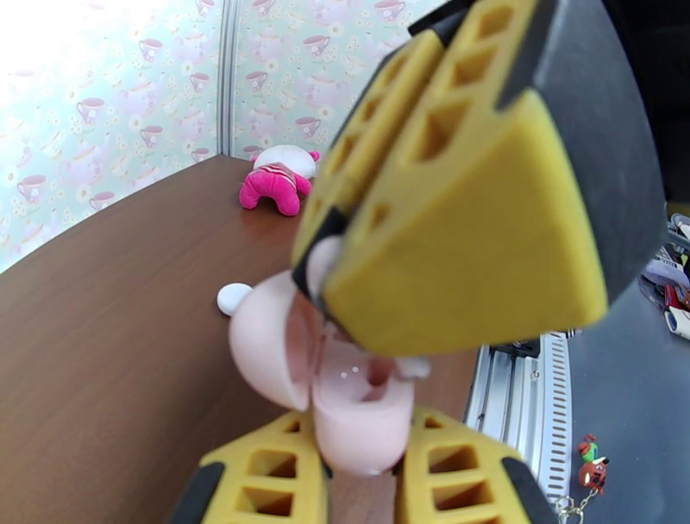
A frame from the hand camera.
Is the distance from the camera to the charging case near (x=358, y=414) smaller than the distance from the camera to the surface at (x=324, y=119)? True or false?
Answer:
true
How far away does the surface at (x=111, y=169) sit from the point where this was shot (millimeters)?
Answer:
approx. 618mm
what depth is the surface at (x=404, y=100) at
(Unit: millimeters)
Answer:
approx. 70mm
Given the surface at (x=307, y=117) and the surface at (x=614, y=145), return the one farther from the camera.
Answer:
the surface at (x=307, y=117)
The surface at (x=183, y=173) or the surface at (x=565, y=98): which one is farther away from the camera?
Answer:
the surface at (x=183, y=173)
